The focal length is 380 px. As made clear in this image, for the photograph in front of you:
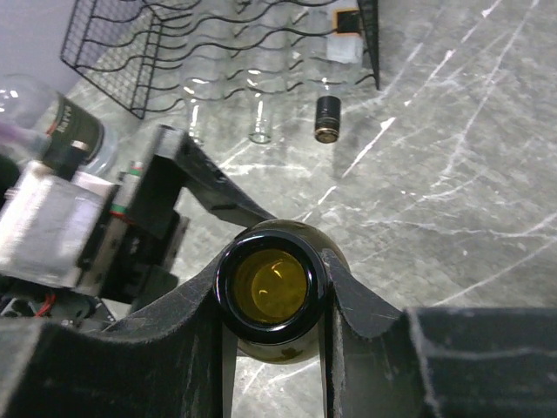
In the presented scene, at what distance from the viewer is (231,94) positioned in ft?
1.807

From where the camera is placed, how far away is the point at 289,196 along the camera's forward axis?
47.5 cm

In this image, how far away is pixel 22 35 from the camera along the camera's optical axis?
2.009 feet

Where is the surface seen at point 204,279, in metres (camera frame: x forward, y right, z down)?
(0.106, -0.020, 0.020)

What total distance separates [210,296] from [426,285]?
1.131 feet

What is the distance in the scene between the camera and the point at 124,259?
0.766ft

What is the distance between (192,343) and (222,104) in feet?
1.692

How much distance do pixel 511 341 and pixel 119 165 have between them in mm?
622

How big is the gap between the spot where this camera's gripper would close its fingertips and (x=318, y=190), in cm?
32.1

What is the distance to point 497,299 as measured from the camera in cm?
36.3

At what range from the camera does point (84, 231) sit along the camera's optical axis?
174 millimetres

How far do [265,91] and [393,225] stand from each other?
0.265 metres

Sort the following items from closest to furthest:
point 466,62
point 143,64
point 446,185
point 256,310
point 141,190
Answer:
point 256,310 → point 141,190 → point 446,185 → point 466,62 → point 143,64

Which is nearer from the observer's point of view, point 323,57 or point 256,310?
point 256,310

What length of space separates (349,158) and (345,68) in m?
0.133

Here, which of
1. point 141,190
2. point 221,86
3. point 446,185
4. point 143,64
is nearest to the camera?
point 141,190

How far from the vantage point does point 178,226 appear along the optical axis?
0.294 metres

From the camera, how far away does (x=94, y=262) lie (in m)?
0.207

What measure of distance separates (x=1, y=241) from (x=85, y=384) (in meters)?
0.137

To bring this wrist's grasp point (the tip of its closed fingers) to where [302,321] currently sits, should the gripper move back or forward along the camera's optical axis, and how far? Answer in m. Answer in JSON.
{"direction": "back", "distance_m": 0.046}

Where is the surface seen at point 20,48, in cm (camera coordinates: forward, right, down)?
(62.2, -41.5, -25.9)

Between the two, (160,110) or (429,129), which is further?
(160,110)

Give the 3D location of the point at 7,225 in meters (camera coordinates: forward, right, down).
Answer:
(0.153, -0.107, 0.007)

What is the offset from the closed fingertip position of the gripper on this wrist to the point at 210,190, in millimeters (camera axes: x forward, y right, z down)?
(100, -46, -30)

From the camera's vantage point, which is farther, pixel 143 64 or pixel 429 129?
pixel 143 64

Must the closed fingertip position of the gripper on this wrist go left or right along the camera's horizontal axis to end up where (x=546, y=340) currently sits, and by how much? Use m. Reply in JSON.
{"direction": "right", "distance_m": 0.021}

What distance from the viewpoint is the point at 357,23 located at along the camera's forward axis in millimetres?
433
